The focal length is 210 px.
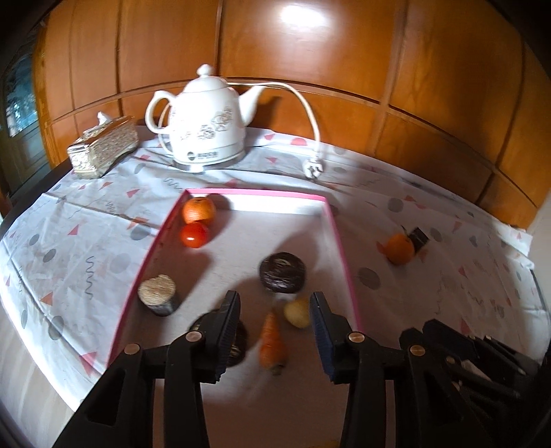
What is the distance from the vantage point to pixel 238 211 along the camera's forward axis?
27.5 centimetres

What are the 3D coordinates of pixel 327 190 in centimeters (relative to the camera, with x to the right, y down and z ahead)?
(8.1, -7.5, 30.8)

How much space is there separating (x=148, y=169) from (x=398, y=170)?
1.779ft

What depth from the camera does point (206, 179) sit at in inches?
12.93

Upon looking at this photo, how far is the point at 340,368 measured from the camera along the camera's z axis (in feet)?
0.21

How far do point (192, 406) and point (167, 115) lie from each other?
598mm

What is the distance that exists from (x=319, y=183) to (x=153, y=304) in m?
0.30

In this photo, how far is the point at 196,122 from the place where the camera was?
296 millimetres

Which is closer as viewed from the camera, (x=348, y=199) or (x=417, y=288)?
(x=417, y=288)

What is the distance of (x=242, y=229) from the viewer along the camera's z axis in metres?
0.25

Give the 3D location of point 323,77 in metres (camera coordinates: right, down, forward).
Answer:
(0.105, -0.344, 0.340)

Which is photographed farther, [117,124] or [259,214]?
[117,124]

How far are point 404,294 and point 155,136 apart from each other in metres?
0.64

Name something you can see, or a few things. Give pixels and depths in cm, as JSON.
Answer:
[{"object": "mandarin", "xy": [199, 209], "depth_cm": 22.8}, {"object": "cut dark stump", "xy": [157, 291], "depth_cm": 15.5}, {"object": "small yellowish fruit", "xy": [297, 313], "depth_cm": 16.1}, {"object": "carrot", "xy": [272, 341], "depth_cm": 14.6}]

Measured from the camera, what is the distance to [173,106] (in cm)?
29.4

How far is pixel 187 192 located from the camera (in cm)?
25.7

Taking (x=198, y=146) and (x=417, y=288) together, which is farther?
(x=198, y=146)

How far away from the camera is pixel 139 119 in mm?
487
